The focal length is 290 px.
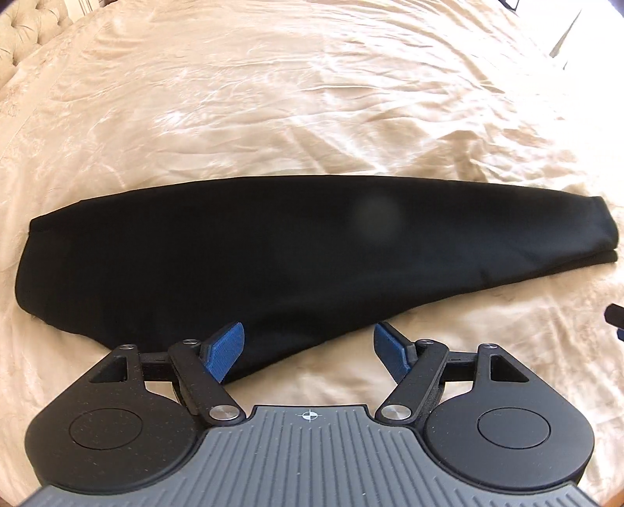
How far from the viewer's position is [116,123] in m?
0.331

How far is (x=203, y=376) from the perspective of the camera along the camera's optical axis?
7.5cm

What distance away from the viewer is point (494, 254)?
25.1 centimetres

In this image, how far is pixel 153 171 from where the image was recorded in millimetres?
288

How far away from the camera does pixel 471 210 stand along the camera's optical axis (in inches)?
10.72

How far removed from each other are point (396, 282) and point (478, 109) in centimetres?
33.0

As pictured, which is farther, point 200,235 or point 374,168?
point 374,168

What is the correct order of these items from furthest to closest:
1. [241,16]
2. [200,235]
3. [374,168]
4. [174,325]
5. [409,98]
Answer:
[241,16] > [409,98] > [374,168] > [200,235] > [174,325]

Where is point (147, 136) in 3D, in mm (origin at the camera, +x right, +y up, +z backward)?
(-214, 163, -312)

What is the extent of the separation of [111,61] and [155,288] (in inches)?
25.13

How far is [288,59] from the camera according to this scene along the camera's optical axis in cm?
38.2

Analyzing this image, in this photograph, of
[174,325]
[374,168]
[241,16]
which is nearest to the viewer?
[174,325]

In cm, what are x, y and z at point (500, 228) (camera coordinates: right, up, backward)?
(20.7, 3.4, -26.5)

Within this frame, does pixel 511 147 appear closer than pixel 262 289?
No

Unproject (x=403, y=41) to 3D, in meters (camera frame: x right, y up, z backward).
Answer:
(0.185, 0.433, -0.428)

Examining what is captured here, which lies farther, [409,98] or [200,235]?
[409,98]

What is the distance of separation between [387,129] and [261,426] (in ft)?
1.115

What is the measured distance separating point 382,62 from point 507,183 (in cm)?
27.3

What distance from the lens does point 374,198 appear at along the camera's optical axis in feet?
0.890

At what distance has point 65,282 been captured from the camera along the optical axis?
224mm

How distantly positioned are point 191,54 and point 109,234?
400mm

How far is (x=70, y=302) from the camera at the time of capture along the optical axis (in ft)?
0.714

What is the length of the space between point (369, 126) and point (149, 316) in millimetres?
310
